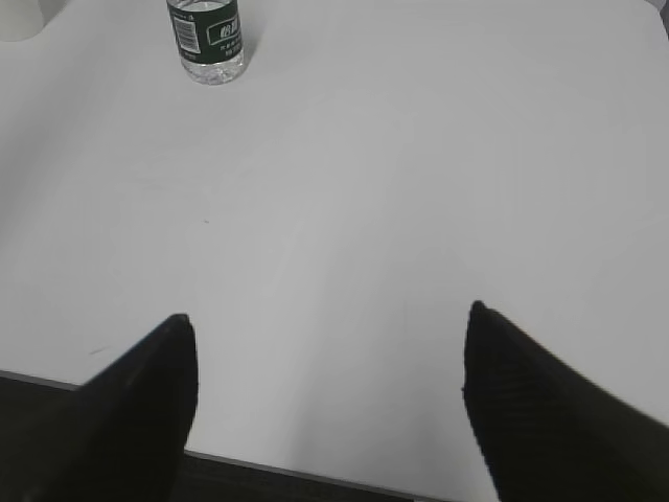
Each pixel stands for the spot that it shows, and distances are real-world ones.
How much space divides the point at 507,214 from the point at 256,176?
209 millimetres

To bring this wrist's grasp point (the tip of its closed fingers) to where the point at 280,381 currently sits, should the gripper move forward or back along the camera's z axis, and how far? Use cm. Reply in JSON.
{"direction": "forward", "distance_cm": 21.1}

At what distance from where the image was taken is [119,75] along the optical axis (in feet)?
1.619

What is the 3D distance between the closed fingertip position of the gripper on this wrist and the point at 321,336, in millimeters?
234

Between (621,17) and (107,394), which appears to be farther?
(621,17)

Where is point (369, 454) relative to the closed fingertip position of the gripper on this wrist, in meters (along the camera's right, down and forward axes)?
(0.021, 0.107, 0.188)

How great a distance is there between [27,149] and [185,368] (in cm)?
41.0

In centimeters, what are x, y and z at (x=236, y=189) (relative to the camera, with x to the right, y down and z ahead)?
(-8.2, -3.5, 42.0)

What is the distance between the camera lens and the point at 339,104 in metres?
0.487

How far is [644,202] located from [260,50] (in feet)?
1.258

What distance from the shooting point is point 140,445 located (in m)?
0.087

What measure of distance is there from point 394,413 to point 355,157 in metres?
0.219

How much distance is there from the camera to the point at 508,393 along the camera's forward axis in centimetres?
9.7

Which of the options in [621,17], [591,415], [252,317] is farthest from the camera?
[621,17]

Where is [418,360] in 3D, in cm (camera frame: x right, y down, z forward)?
(5.4, 8.5, 34.3)

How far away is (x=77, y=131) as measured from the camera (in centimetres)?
44.9

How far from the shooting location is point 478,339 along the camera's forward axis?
0.361 feet

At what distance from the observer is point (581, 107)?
0.501 m

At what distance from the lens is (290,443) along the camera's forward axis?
311 millimetres

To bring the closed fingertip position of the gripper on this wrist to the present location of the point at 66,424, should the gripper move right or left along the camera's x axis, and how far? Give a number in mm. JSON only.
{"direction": "left", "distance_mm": 38}

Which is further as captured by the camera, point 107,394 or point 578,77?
point 578,77

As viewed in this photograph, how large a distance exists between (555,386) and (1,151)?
47.8 centimetres

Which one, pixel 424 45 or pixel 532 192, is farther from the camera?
pixel 424 45

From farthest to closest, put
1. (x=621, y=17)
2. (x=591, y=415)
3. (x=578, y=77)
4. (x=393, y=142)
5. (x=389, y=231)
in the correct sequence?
(x=621, y=17), (x=578, y=77), (x=393, y=142), (x=389, y=231), (x=591, y=415)

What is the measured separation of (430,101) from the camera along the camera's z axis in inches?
19.48

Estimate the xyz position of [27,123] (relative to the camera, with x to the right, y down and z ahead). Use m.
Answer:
(-0.270, -0.095, 0.451)

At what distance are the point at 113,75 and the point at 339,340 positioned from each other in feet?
1.119
